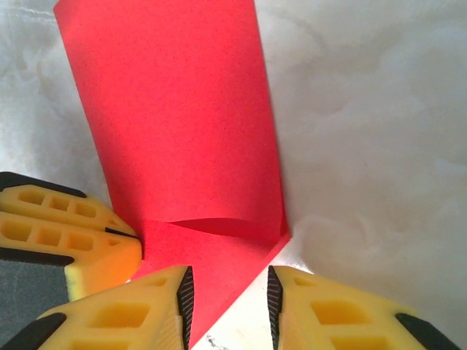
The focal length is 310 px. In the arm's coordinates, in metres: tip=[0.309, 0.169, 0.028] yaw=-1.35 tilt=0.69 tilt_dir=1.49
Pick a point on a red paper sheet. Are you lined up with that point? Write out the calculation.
Red paper sheet: at (162, 44)
Going straight down, the gripper lands at: (263, 254)
Error right in the image ≈ -0.044 m
Error up in the image ≈ 0.070 m
Image right, in the arm's axes = (cos(yaw), sin(yaw)) = (cos(-1.35), sin(-1.35)) = (0.219, -0.976)
Image up, in the arm's axes = (-sin(yaw), cos(yaw)) = (0.976, 0.219)
Move = error right × image right + error up × image up = -0.044 × (0.219, -0.976) + 0.070 × (0.976, 0.219) = (0.059, 0.058) m
Target = tip + move = (0.309, 0.169) + (0.059, 0.058) = (0.368, 0.227) m
Distance to move = √(0.059² + 0.058²) = 0.083 m
Lined up (within 0.02 m)? 0.083 ≥ 0.02, so no
